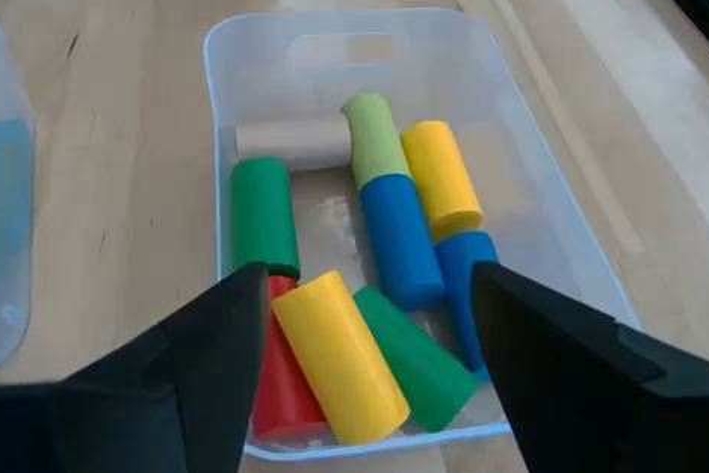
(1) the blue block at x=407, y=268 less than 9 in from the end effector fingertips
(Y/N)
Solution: Y.
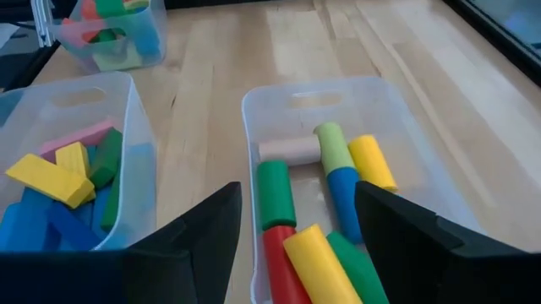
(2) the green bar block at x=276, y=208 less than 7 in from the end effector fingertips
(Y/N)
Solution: Y.
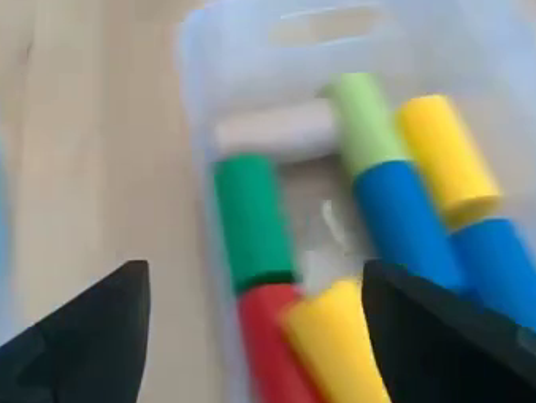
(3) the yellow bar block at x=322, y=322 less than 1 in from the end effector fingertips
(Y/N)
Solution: N.
